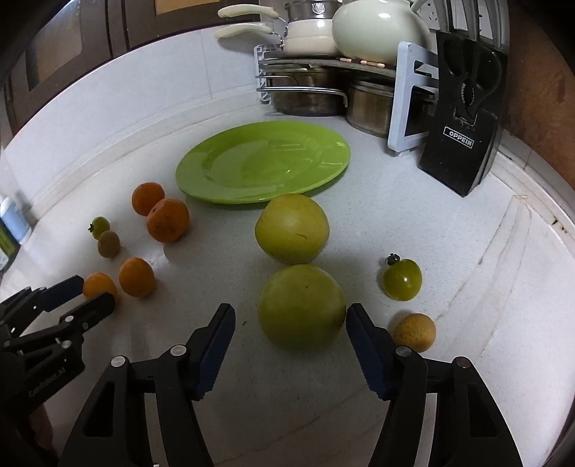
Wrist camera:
Operator: Which object has the greater depth, the spot at pixel (120,188) or the spot at pixel (450,203)?
A) the spot at pixel (120,188) B) the spot at pixel (450,203)
Robot: A
Operator: Report the depth value at the spot at pixel (156,265).
A) 17 centimeters B) 37 centimeters C) 4 centimeters D) 8 centimeters
Robot: A
Operator: i need the depth for the spot at pixel (229,368)
A) 12 centimeters B) 3 centimeters C) 6 centimeters D) 25 centimeters
Robot: A
Operator: Between the spot at pixel (229,368) and the spot at pixel (120,188), how far is it?
A) 33 centimeters B) 73 centimeters C) 50 centimeters D) 109 centimeters
Robot: A
Operator: Quick one: depth of the spot at pixel (150,405)?
A) 10 centimeters B) 2 centimeters C) 5 centimeters
Robot: A
Operator: How far does the camera sit from the spot at pixel (162,206)?
A) 174 centimeters B) 37 centimeters C) 17 centimeters D) 80 centimeters
Robot: C
Operator: i need the depth for the spot at pixel (369,144)
A) 64 centimeters B) 30 centimeters
Robot: B
Operator: How far from the spot at pixel (369,144) is the spot at pixel (162,206)?
A) 29 centimeters B) 65 centimeters C) 20 centimeters D) 44 centimeters
Robot: A
